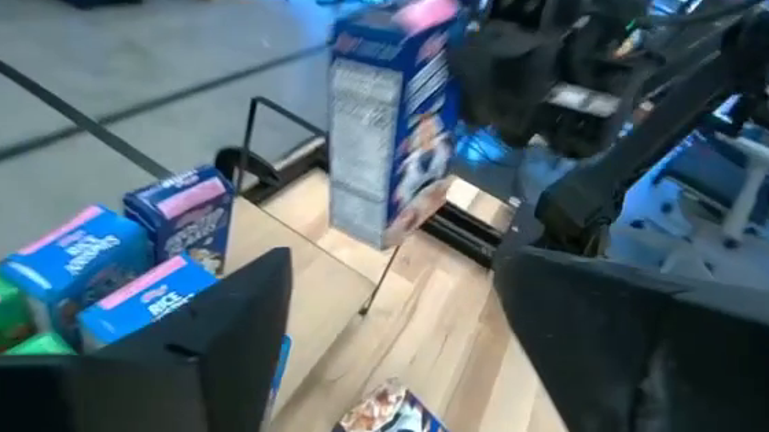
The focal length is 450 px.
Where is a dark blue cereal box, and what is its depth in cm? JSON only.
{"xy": [180, 207], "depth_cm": 31.5}
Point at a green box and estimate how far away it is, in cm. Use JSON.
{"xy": [47, 343], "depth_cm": 21.4}
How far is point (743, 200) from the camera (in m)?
1.847
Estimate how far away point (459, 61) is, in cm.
23.5
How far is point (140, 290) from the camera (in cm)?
25.4
